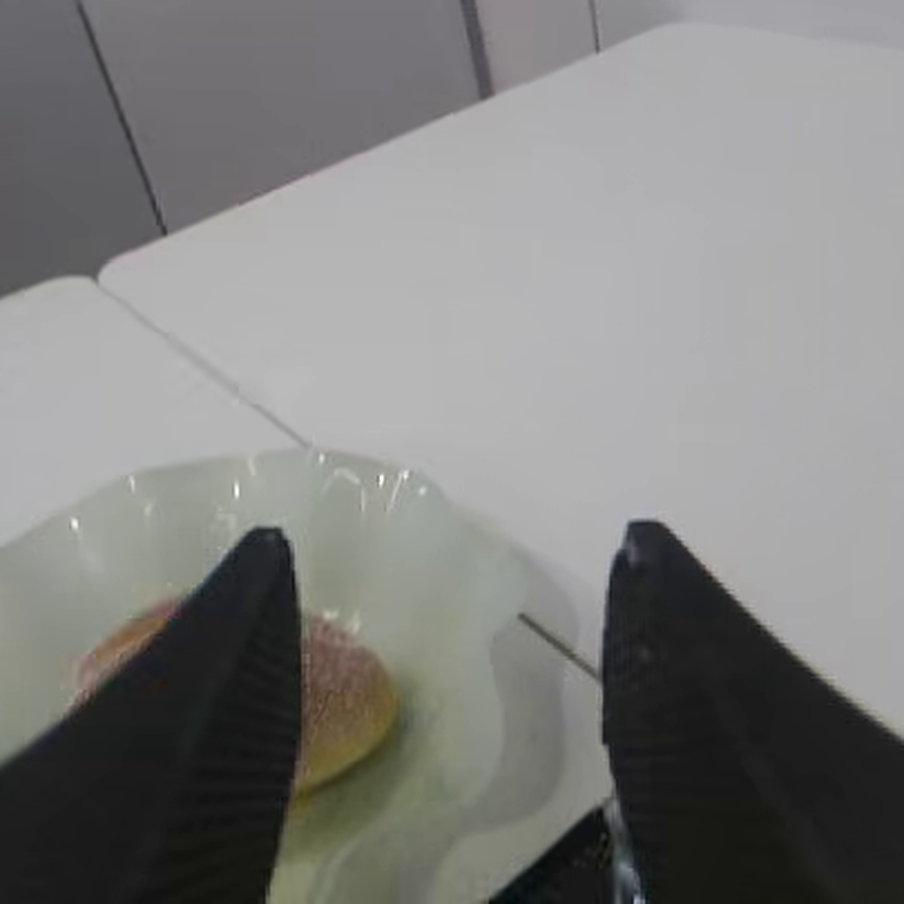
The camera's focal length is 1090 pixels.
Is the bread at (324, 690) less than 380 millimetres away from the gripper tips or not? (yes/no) yes
